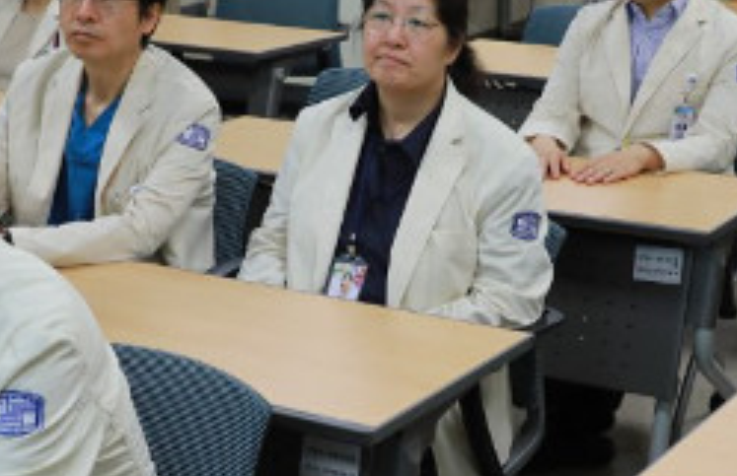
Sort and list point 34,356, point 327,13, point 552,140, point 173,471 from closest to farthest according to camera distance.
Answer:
1. point 34,356
2. point 173,471
3. point 552,140
4. point 327,13

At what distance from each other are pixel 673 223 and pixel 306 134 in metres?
0.82

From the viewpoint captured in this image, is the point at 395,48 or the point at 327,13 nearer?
the point at 395,48

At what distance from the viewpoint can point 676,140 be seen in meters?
3.96

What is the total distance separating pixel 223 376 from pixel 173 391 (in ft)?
0.30

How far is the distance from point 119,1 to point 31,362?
5.31 ft

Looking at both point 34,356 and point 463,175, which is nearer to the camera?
point 34,356

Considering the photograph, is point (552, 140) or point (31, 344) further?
point (552, 140)

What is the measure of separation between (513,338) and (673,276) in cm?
83

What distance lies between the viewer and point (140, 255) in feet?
10.7

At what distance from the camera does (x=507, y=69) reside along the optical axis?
4956 mm

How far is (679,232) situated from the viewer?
10.8 feet

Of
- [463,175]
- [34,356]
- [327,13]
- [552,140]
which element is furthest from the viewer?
[327,13]

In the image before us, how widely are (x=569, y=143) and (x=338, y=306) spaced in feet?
4.81

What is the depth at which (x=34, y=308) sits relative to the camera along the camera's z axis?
190 centimetres

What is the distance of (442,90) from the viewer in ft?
10.3

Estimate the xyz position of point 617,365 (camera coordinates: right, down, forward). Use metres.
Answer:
(0.57, 0.29, 3.50)

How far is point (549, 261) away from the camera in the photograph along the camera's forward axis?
3.04 metres

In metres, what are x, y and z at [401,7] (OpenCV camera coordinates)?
(0.06, -0.45, 3.05)

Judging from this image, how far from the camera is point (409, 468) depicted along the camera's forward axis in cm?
244

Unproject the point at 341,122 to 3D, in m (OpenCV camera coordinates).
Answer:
(-0.05, -0.24, 3.21)

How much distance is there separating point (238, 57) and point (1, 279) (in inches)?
134

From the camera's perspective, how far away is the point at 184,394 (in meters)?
2.17
